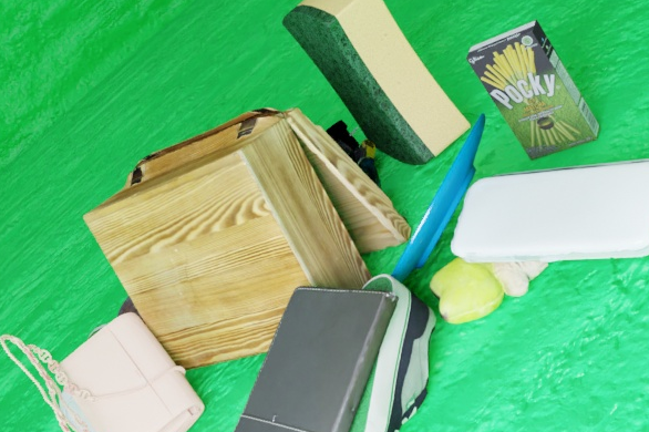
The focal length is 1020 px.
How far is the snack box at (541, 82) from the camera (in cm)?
110.8
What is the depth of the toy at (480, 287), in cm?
98.6
